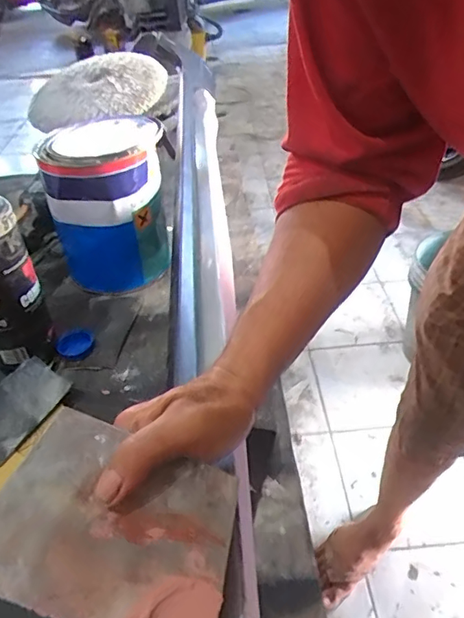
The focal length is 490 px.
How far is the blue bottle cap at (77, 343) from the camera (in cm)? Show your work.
Edge pixels: (55, 344), (95, 344)
Real size ≈ 5.0 cm
Size in the image = 95 − 55 = 40 px
Depth = focal length × real size / size in the image = 490 × 5.0 / 40 = 61.2 cm
